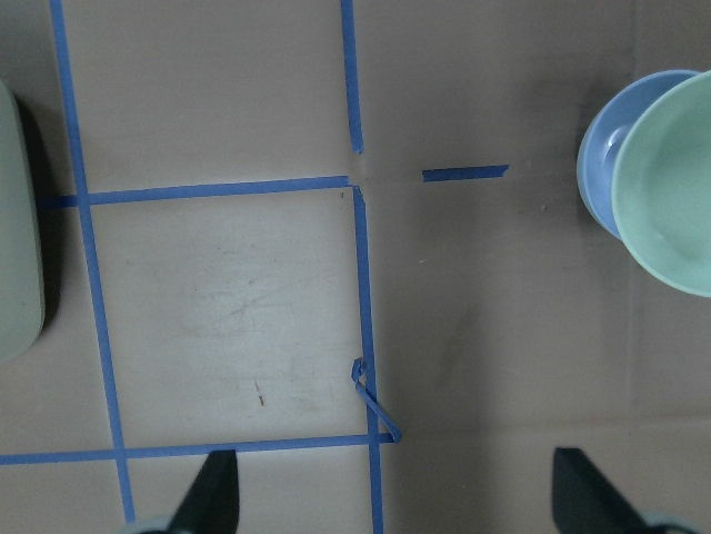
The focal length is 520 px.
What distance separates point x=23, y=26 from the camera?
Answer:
427 millimeters
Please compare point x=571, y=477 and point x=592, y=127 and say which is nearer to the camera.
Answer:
point x=571, y=477
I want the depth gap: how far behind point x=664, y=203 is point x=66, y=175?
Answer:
105 millimeters
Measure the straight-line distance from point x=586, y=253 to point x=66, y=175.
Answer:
459 millimeters
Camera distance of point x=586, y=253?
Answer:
455 millimeters
